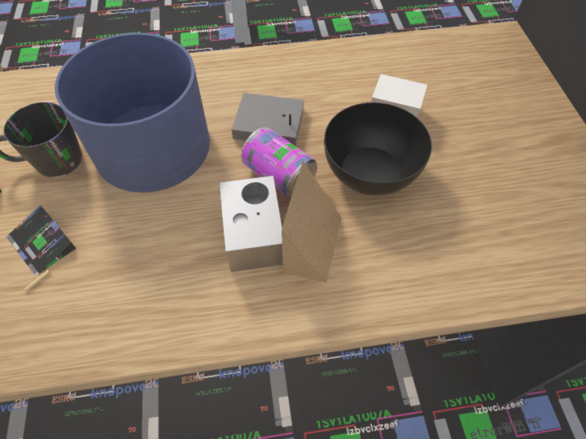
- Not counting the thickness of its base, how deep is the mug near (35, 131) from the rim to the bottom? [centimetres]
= 8
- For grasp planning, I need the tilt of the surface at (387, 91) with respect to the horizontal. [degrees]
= 0
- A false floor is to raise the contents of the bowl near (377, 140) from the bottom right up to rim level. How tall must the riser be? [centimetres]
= 7
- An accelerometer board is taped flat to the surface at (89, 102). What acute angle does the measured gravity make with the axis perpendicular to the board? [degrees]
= 90
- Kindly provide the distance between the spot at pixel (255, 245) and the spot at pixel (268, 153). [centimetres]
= 16
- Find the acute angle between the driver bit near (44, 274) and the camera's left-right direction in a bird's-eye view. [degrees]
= 50
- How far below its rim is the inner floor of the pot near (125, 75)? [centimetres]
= 15
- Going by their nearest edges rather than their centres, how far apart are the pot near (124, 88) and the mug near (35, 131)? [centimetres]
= 1
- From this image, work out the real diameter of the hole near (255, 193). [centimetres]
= 4
